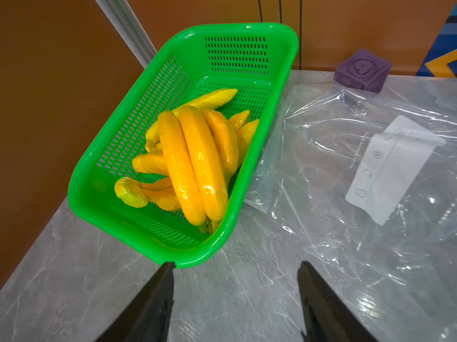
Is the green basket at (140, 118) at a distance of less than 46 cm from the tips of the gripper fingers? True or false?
true
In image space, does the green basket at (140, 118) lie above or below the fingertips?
above
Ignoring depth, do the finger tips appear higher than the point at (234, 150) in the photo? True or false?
false
